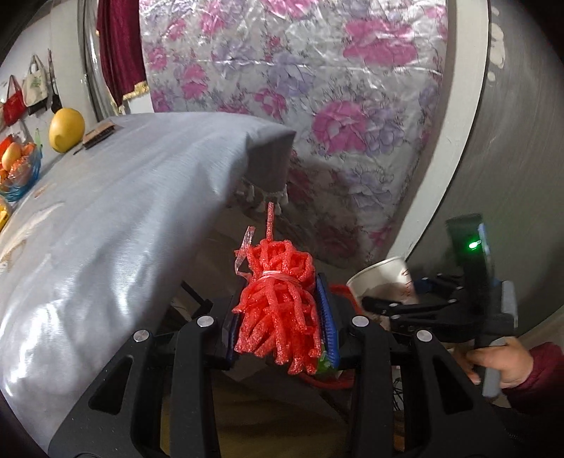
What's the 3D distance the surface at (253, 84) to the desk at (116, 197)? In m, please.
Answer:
0.361
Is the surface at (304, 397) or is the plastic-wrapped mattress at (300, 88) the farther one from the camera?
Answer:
plastic-wrapped mattress at (300, 88)
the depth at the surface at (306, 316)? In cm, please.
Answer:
8.6
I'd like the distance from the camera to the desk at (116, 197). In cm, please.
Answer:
15.6
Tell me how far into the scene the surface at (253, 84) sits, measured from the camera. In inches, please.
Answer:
15.0
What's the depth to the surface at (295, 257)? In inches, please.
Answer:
4.5
